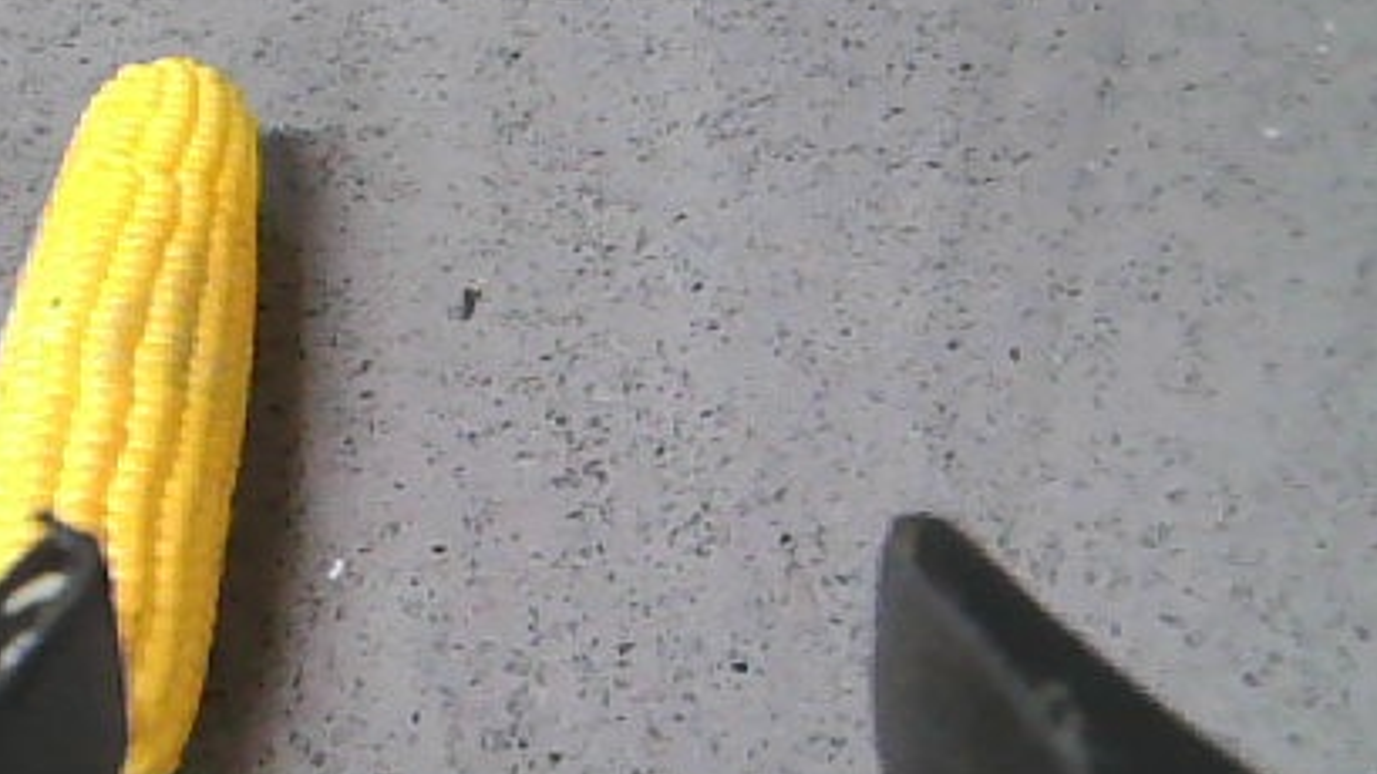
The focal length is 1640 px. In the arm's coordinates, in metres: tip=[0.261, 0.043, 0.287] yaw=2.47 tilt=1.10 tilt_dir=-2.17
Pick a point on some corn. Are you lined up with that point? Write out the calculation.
Corn: at (106, 435)
Going straight down, the gripper lands: below the image
Error right in the image ≈ -0.084 m
Error up in the image ≈ 0.108 m
Image right, in the arm's axes = (cos(yaw), sin(yaw)) = (cos(2.47), sin(2.47)) = (-0.783, 0.622)
Image up, in the arm's axes = (-sin(yaw), cos(yaw)) = (-0.622, -0.783)
Move = error right · image right + error up · image up = -0.084 · (-0.783, 0.622) + 0.108 · (-0.622, -0.783) = (-0.001, -0.137) m
New position = tip + move = (0.261, 0.043) + (-0.001, -0.137) = (0.260, -0.094) m
Distance to move = √((-0.001)² + (-0.137)²) = 0.137 m
Lined up (within 0.02 m)? 0.137 ≥ 0.02, so no
